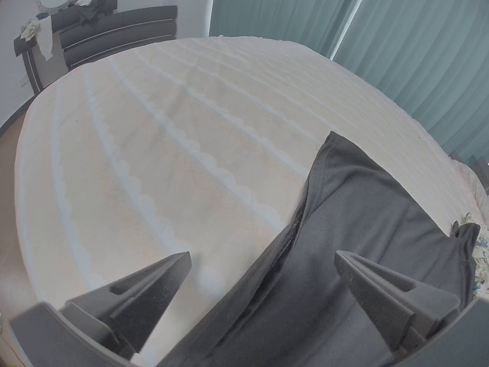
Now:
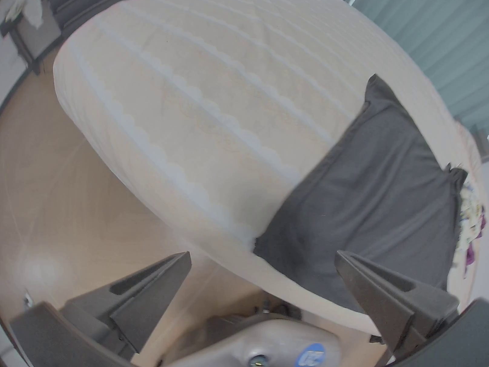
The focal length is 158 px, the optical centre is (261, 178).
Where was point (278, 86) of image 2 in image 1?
[146, 178]
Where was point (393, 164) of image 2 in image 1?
hidden
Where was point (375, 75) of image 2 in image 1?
[332, 133]
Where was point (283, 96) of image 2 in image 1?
[145, 194]
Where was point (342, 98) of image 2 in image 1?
[257, 183]
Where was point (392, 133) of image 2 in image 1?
[358, 223]
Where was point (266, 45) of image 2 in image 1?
[168, 116]
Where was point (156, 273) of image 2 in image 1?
on the gripper
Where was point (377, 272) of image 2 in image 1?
on the gripper
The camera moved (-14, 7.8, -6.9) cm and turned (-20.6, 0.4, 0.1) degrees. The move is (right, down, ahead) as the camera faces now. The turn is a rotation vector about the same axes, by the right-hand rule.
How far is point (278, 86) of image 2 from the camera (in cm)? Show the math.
In image 1: (146, 178)
Lens distortion: too large to triangulate
Depth ≈ 19.7 cm
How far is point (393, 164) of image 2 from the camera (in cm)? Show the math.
In image 1: hidden, so can't triangulate
Depth ≈ 22.0 cm
